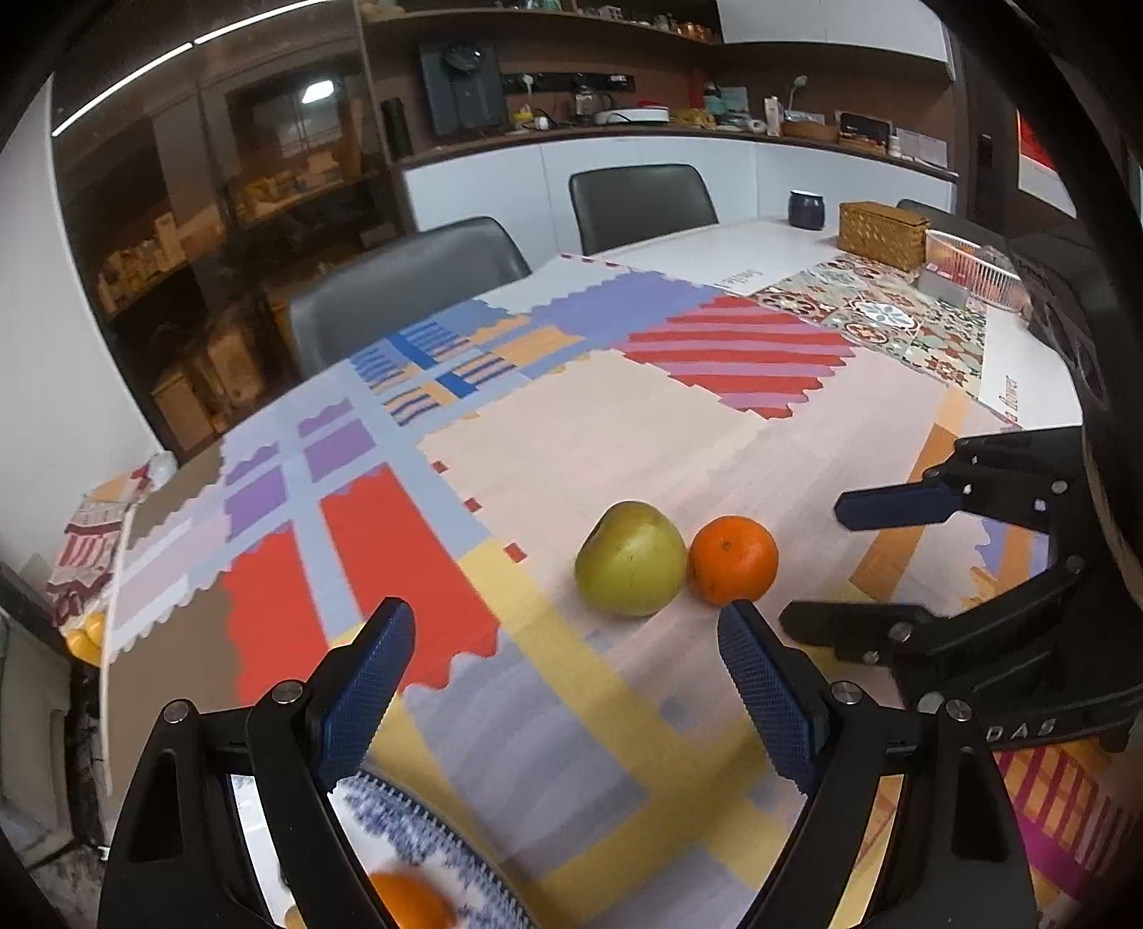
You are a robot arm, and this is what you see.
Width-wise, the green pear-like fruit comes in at 5 cm.
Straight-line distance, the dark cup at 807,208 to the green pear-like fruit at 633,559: 99 cm.
